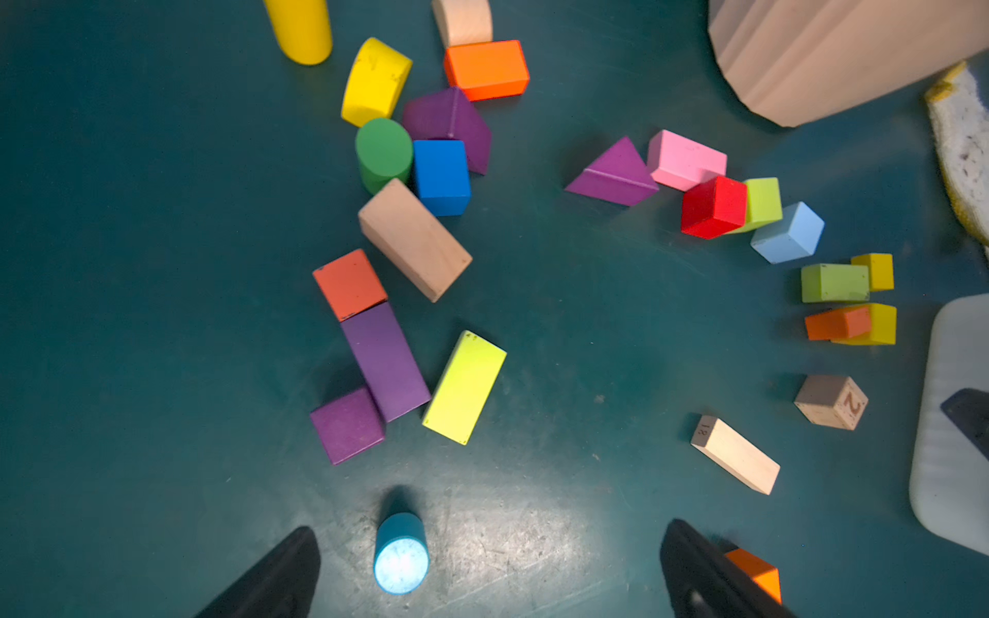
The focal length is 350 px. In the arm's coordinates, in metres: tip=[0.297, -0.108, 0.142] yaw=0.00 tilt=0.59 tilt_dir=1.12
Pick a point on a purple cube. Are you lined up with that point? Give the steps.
Purple cube: pixel (348, 423)
Spot straight below the gripper: (430, 432)
Offset right in the picture ≈ -0.046 m
Offset up in the picture ≈ 0.013 m
Picture right, in the arm's axes = (cos(yaw), sin(yaw)) = (cos(0.00), sin(0.00)) = (1.000, 0.000)
Picture up, in the arm's axes = (-sin(yaw), cos(yaw)) = (0.000, 1.000)
Move = offset right * picture right + offset up * picture up = -0.046 * (1.000, 0.000) + 0.013 * (0.000, 1.000) = (-0.046, 0.013) m
New position = tip + move = (0.297, -0.108) + (-0.046, 0.013) = (0.251, -0.095) m
Length of the move = sqrt((-0.046)^2 + 0.013^2) = 0.048 m
Lined up (within 0.02 m)? 0.048 >= 0.02, so no
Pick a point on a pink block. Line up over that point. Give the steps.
Pink block: pixel (685, 164)
Spot straight below the gripper: (430, 432)
Offset right in the picture ≈ 0.183 m
Offset up in the picture ≈ 0.176 m
Picture right, in the arm's axes = (cos(yaw), sin(yaw)) = (cos(0.00), sin(0.00)) = (1.000, 0.000)
Picture up, in the arm's axes = (-sin(yaw), cos(yaw)) = (0.000, 1.000)
Move = offset right * picture right + offset up * picture up = 0.183 * (1.000, 0.000) + 0.176 * (0.000, 1.000) = (0.183, 0.176) m
New position = tip + move = (0.297, -0.108) + (0.183, 0.176) = (0.480, 0.068) m
Length of the move = sqrt(0.183^2 + 0.176^2) = 0.254 m
Already lined up (within 0.02 m)? 0.254 >= 0.02, so no
